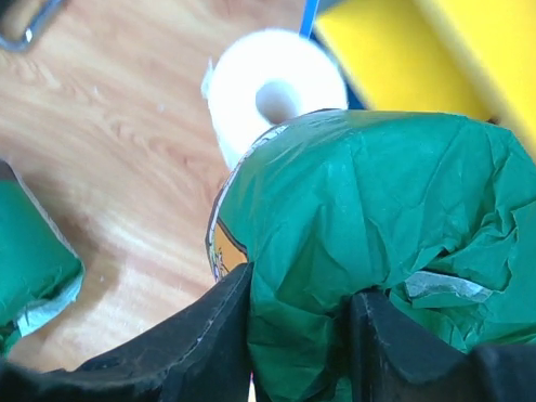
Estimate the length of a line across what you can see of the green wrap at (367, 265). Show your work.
Physical size ≈ 10.1 cm
Edges: (248, 344), (532, 159)
Apparent size = sqrt((532 - 248)^2 + (344 - 159)^2) = 339 px
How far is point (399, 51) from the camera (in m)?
0.352
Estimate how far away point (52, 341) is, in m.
0.428
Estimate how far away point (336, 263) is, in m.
0.119
